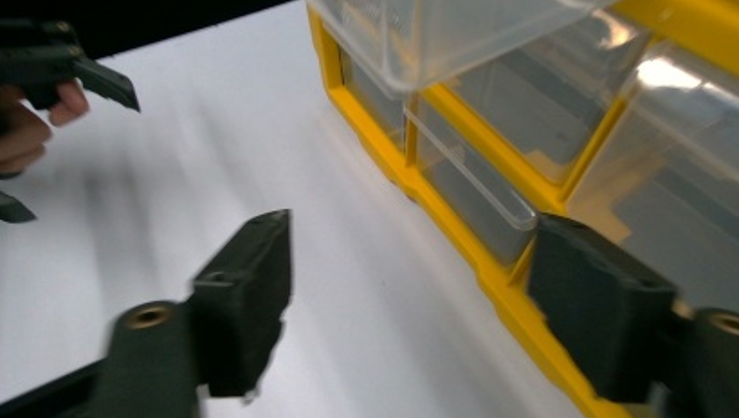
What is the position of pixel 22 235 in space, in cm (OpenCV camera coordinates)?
(-29.7, 2.2, 33.6)

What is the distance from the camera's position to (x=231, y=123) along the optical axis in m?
0.40

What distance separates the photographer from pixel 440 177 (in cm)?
28.3

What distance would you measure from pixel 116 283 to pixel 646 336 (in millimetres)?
343

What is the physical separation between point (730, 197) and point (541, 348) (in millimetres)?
153

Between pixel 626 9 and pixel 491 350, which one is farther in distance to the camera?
pixel 491 350

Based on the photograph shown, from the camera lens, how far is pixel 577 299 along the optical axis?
0.08 metres

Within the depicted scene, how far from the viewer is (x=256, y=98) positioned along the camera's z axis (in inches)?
16.33

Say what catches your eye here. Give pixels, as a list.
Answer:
- pulled-out drawer [442, 27]

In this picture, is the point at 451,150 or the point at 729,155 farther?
the point at 451,150

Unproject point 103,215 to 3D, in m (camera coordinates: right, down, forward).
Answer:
(-0.231, 0.005, 0.341)

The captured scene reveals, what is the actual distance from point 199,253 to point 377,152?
0.17m

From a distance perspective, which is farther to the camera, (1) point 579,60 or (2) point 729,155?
(1) point 579,60

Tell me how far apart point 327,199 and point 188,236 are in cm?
11.9

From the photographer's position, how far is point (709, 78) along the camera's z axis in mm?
102

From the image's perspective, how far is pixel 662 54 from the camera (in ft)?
0.36

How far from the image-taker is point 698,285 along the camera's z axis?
137 millimetres

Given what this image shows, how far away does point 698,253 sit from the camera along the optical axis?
132 mm
